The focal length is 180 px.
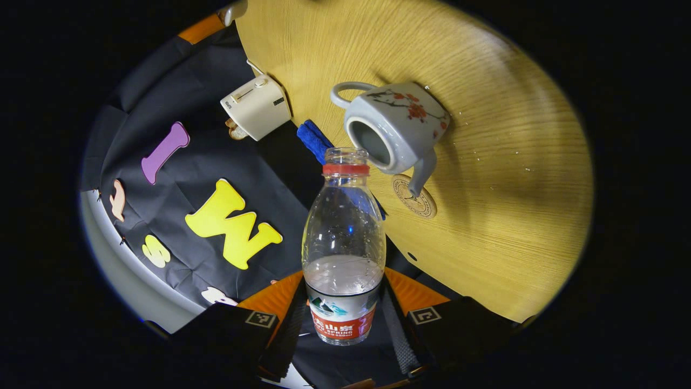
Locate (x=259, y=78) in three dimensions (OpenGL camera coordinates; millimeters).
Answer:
(-218, 353, -299)

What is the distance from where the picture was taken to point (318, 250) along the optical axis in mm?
101

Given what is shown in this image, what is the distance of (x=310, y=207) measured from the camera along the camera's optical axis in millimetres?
605

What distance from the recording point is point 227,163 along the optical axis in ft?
1.73

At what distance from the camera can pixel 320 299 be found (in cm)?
9.9

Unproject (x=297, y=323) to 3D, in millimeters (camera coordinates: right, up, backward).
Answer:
(-30, -90, -79)

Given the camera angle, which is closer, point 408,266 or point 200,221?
point 200,221

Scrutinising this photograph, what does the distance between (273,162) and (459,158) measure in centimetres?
57.0

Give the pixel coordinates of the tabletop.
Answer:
(513, 162)

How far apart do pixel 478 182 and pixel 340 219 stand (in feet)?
0.45

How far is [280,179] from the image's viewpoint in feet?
1.88

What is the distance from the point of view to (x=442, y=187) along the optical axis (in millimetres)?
186

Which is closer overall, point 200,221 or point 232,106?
point 232,106

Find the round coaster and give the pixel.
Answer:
[415,197]

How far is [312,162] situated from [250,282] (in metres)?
0.65

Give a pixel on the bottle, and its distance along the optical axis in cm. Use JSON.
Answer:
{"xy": [344, 248], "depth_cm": 9.9}

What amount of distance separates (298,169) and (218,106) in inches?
18.01

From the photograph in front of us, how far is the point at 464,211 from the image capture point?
17.9 centimetres

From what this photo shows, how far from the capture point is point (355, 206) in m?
0.10

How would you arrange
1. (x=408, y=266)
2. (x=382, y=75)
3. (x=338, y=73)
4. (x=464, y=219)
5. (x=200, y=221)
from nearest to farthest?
(x=382, y=75), (x=338, y=73), (x=464, y=219), (x=200, y=221), (x=408, y=266)
